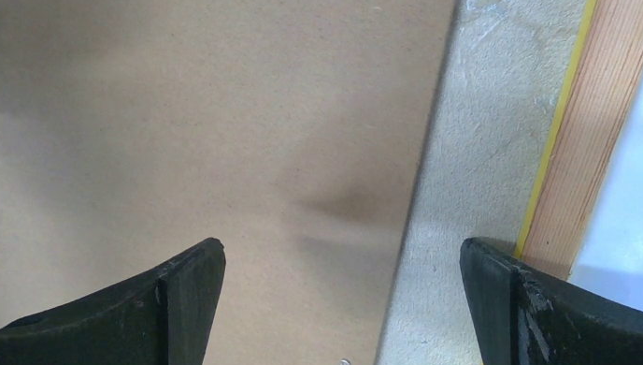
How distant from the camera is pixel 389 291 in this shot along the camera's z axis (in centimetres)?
16.7

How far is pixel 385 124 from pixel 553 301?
85mm

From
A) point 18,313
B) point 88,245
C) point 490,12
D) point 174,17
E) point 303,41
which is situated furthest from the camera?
point 18,313

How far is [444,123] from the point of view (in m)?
0.14

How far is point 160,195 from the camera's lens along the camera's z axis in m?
0.21

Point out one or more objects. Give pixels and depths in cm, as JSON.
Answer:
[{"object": "brown backing board", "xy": [176, 96], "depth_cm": 18.7}]

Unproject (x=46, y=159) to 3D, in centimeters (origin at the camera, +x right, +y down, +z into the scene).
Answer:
(-15.7, -1.3, 24.1)

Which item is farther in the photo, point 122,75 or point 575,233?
point 122,75

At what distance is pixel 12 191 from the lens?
0.27m

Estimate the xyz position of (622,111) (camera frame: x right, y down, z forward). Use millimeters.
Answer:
(90, -21, 115)

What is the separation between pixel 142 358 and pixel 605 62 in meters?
0.14

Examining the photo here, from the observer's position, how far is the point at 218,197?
0.632 feet

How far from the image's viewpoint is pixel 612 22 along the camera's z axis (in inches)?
4.36

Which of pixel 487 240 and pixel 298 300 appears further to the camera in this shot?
pixel 298 300

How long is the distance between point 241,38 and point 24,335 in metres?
0.13

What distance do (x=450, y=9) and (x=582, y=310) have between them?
9.6 centimetres

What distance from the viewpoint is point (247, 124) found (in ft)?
0.57

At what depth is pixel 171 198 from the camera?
20.6 centimetres
